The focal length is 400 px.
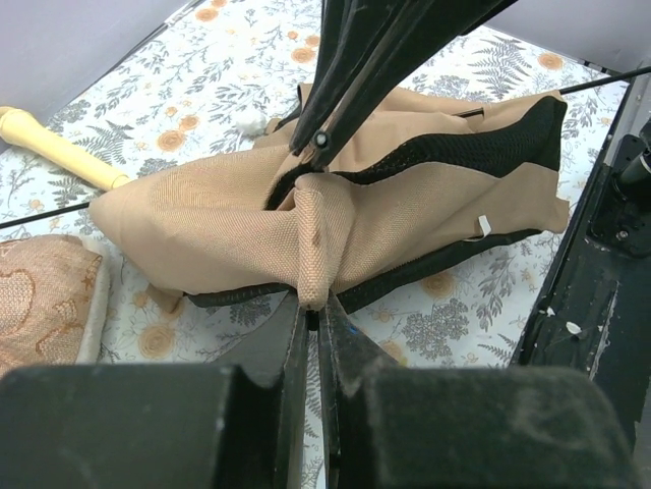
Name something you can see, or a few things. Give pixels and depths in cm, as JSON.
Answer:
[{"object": "tan fabric", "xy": [313, 255], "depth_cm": 12.1}]

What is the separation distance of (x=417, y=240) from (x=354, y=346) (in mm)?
96

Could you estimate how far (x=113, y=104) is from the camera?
0.598 metres

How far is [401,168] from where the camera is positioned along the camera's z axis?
0.558 feet

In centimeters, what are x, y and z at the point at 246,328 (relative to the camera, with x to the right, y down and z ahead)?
(-7.9, 8.9, 44.5)

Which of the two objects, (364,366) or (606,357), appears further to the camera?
(606,357)

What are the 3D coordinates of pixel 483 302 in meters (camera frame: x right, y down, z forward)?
(0.193, 0.062, 0.462)

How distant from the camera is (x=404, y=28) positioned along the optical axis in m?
0.116

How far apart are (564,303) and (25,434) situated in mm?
538

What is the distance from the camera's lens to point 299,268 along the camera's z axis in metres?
0.123

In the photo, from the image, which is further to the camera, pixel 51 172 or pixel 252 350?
pixel 51 172

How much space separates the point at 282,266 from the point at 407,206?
0.206 feet

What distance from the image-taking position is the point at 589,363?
43.2cm

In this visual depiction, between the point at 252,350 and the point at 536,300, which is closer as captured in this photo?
the point at 252,350

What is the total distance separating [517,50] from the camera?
66.6cm

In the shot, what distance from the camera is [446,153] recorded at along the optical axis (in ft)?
0.577

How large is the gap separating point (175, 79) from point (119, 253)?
30.5 centimetres

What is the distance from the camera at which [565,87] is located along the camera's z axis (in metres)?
0.628
